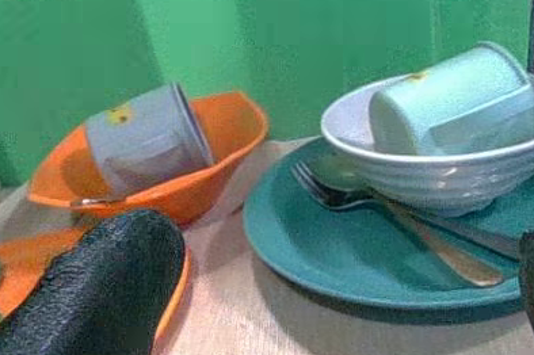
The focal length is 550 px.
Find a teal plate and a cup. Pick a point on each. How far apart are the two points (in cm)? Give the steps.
Teal plate: at (351, 256), depth: about 32.7 cm
Cup: at (469, 105), depth: about 30.6 cm
Gap across the image: about 10.8 cm
Depth gap = 32.7 - 30.6 = 2.1 cm
Straight-line distance = sqrt(gap across the image^2 + depth gap^2) = sqrt(10.8^2 + 2.1^2) = 11.0 cm
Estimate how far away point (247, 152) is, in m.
0.365
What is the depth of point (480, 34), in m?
0.476
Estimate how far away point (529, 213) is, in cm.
33.2
